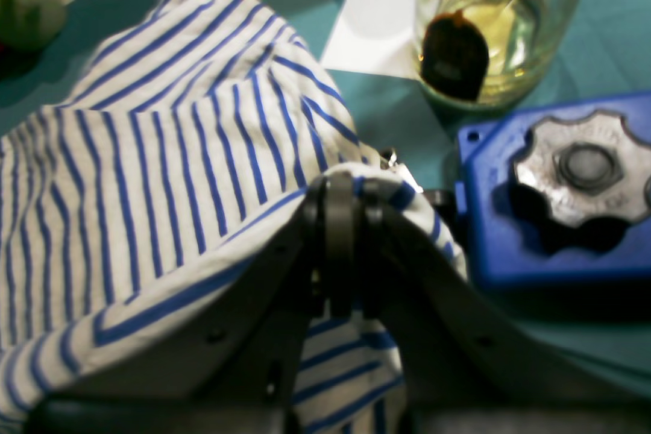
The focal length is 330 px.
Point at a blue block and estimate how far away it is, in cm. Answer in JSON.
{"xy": [585, 187], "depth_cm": 15.0}
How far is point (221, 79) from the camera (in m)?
0.274
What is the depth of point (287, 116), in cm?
24.9
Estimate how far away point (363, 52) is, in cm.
26.4
